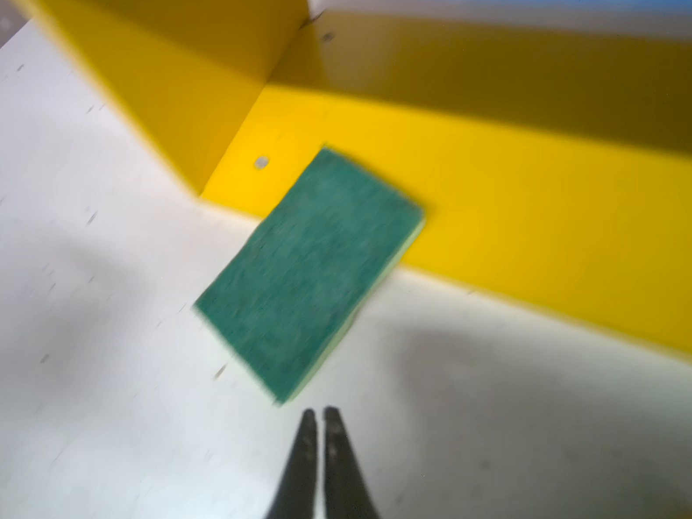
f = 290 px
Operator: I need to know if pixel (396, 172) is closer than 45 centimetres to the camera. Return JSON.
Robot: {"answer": true}
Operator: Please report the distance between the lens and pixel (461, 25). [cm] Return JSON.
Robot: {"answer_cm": 23.4}
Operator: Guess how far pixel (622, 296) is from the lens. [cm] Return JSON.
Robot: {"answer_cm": 15.2}
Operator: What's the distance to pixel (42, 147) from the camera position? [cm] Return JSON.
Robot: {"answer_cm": 24.3}
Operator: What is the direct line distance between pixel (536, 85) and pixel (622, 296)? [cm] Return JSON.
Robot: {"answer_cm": 13.4}
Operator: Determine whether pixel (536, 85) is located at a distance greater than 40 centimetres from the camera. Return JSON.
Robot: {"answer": false}
